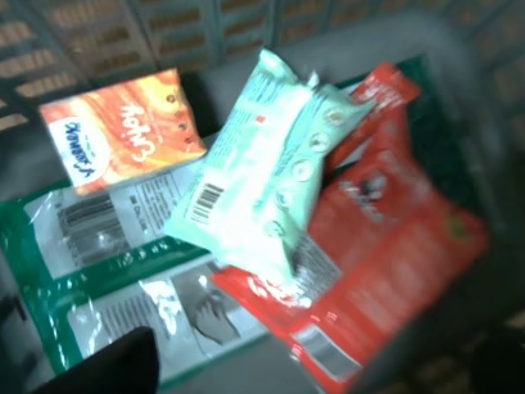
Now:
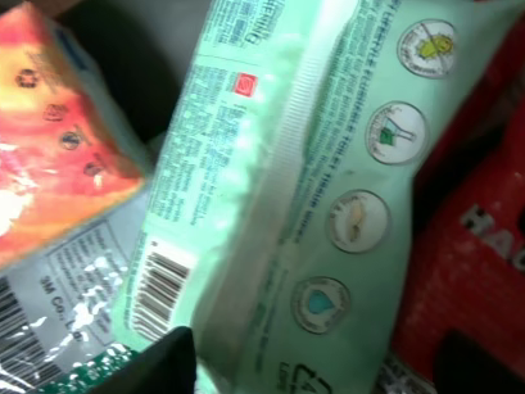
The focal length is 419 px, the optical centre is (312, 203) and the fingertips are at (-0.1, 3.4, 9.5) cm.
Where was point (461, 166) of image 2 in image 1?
[342, 166]
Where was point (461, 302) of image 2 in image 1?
[336, 214]
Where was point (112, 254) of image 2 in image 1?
[171, 189]
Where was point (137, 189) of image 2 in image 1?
[203, 154]
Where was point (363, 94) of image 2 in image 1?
[309, 128]
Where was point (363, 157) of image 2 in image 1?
[306, 149]
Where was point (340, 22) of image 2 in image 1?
[302, 102]
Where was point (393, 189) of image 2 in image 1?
[316, 160]
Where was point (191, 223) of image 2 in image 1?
[228, 170]
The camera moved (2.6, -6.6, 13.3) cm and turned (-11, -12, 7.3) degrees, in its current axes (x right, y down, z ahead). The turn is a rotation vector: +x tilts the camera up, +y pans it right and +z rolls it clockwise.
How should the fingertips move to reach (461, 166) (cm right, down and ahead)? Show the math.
Same point in image 1: (342, 166)
Lens distortion: small
Corrected for the turn = (342, 166) rotated by (11, 12, -7.3) degrees = (425, 70)
Shift in y = 70 − 166 = -96 px
Pixels from centre = 70 − 203 = -133 px
Depth = (focal length × move down − pixels from centre × move ahead) ÷ shift = (419 × (-6.6) − (-133) × 13.3) ÷ (-96) = (-2765.4 − (-1768.9)) ÷ (-96) = -996.5 ÷ (-96) = 10.4 cm
Right of the camera = (x − centre x) × depth ÷ focal length = (461 − 312) × 10.4 ÷ 419 = 3.7 cm
Down from the camera = (y − centre y) × depth ÷ focal length = (166 − 203) × 10.4 ÷ 419 = -0.9 cm
Offset = (right, down, depth) − fingertips = (3.7, -0.9, 10.4) − (-0.1, 3.4, 9.5) = (3.8, -4.3, 0.9) cm
Would closing now pinch that exact spot? no
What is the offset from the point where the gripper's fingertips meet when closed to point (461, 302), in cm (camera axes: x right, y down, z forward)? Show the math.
Same point in image 1: (336, 214)
Lens distortion: small
Corrected for the turn = (336, 214) rotated by (11, 12, -7.3) degrees = (423, 123)
Shift in y = 123 − 302 = -179 px
Pixels from centre = 123 − 203 = -80 px
Depth = (focal length × move down − pixels from centre × move ahead) ÷ shift = (419 × (-6.6) − (-80) × 13.3) ÷ (-179) = (-2765.4 − (-1064)) ÷ (-179) = -1701.4 ÷ (-179) = 9.5 cm
Right of the camera = (x − centre x) × depth ÷ focal length = (461 − 312) × 9.5 ÷ 419 = 3.4 cm
Down from the camera = (y − centre y) × depth ÷ focal length = (302 − 203) × 9.5 ÷ 419 = 2.2 cm
Offset = (right, down, depth) − fingertips = (3.4, 2.2, 9.5) − (-0.1, 3.4, 9.5) = (3.5, -1.2, 0.0) cm
Would closing now pinch that exact spot? maybe
